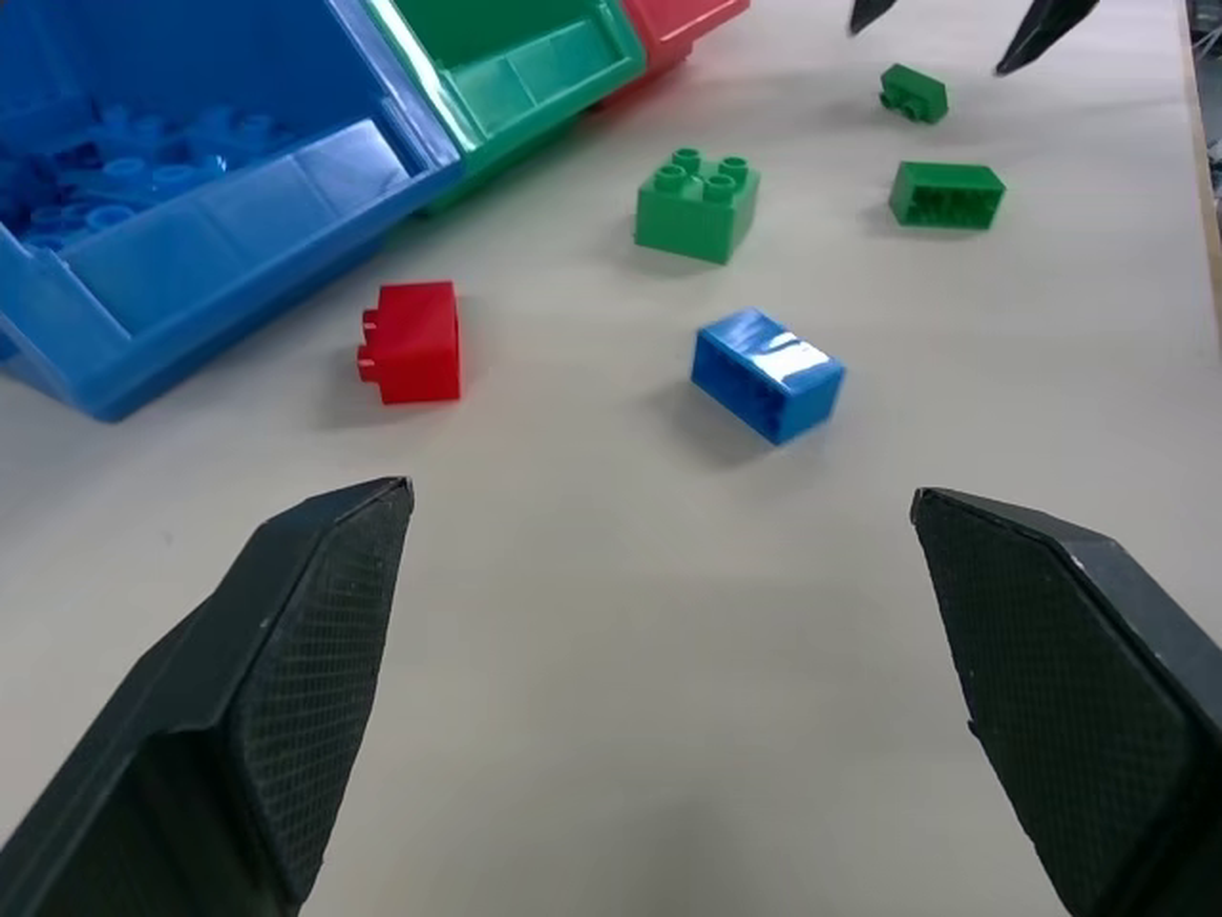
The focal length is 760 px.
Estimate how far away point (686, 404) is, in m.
0.20
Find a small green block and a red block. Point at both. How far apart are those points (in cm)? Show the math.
Small green block: pixel (697, 201), depth ≈ 23.9 cm
Red block: pixel (409, 352), depth ≈ 18.5 cm
Gap in the image plane ≈ 9.5 cm
Depth gap = 23.9 - 18.5 = 5.4 cm
Total distance = sqrt(gap in the image plane^2 + depth gap^2) = sqrt(9.5^2 + 5.4^2) = 10.9 cm
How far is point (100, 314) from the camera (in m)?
0.15
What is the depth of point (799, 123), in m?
0.34
